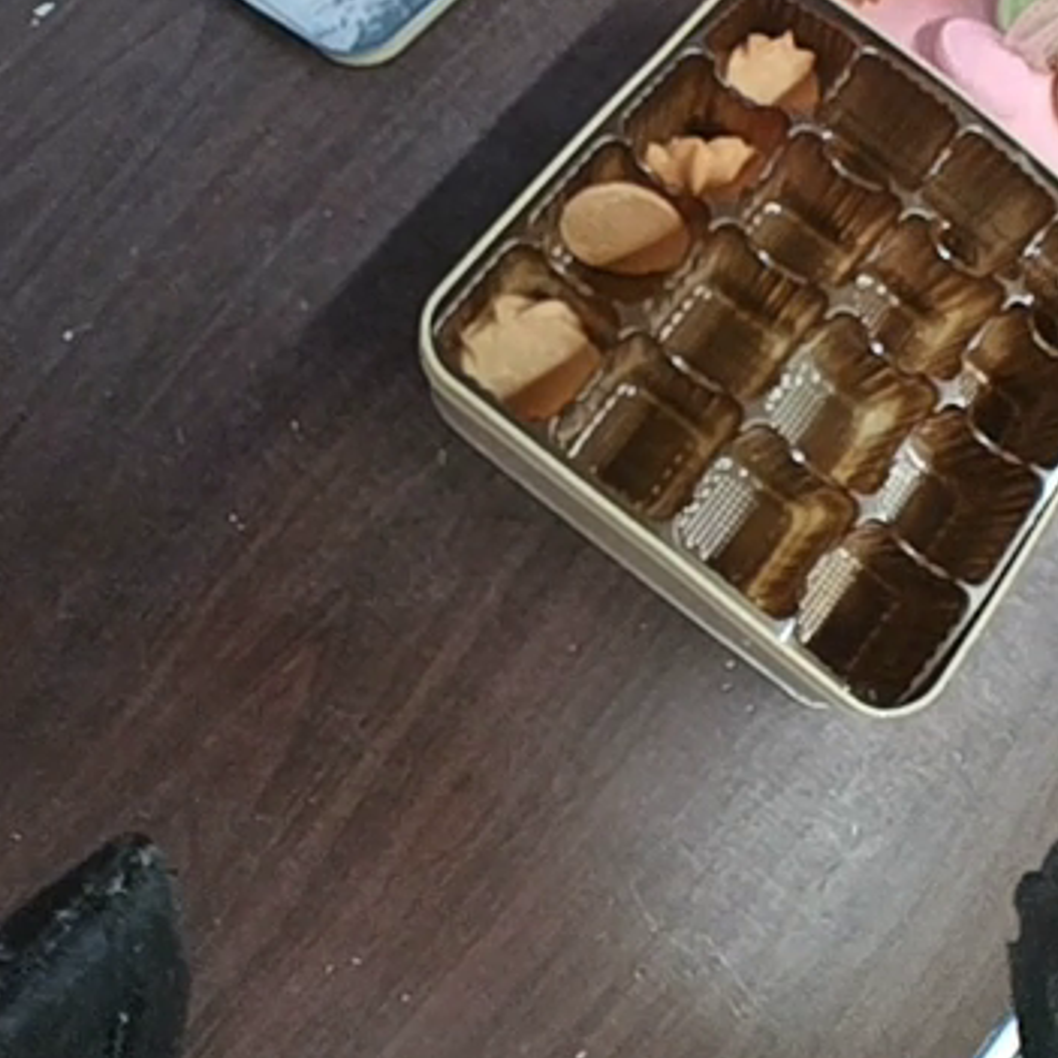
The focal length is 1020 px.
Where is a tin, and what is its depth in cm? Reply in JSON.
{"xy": [640, 538], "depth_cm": 27.2}
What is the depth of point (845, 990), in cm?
29.4
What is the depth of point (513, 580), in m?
0.32
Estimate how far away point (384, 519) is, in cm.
31.9
